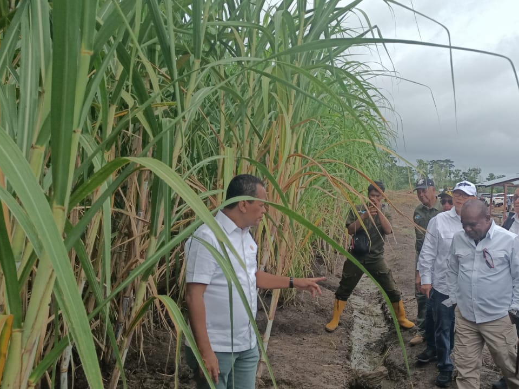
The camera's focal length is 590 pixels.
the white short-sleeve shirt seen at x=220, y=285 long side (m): 0.7
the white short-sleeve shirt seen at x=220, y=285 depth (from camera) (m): 3.1
